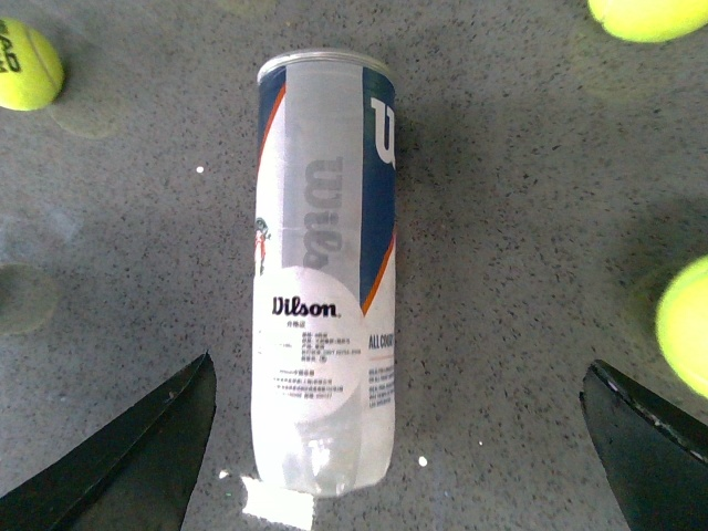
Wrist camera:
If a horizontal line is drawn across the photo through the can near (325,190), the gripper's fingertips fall below it.
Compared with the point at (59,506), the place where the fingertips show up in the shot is higher.
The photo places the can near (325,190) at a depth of 8.0 inches.
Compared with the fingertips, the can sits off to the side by 0.9 inches to the left.
